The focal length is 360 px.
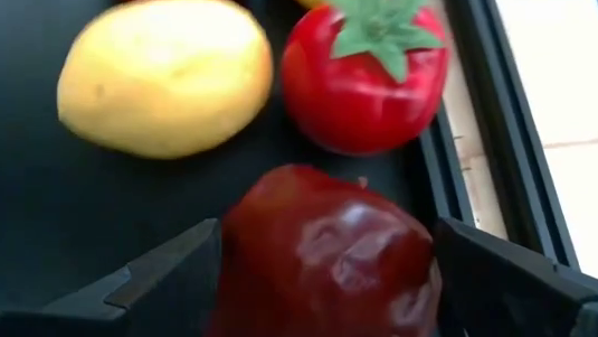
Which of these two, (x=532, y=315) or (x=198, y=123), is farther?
(x=198, y=123)

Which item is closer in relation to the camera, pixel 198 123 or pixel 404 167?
pixel 198 123

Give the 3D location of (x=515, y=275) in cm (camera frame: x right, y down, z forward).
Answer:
(4.3, 2.1, 7.1)

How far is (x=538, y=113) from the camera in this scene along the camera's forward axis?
0.214 m

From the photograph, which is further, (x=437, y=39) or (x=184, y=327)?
(x=437, y=39)

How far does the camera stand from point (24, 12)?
17.1cm

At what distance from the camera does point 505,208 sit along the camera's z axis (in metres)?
0.194

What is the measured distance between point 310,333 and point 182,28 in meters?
0.113

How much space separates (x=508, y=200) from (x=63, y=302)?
0.205 metres

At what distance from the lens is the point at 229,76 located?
13.5 centimetres

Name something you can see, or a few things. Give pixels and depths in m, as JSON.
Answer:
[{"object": "red tomato", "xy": [366, 65], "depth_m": 0.135}]

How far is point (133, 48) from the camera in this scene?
0.129 meters

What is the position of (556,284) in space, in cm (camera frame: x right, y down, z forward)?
(4.7, 2.1, 6.5)

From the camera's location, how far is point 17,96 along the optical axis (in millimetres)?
161

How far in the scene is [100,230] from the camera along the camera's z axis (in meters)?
0.155

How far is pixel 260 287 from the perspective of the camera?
98 mm

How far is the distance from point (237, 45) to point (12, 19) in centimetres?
11.7

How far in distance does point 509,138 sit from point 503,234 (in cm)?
5.2
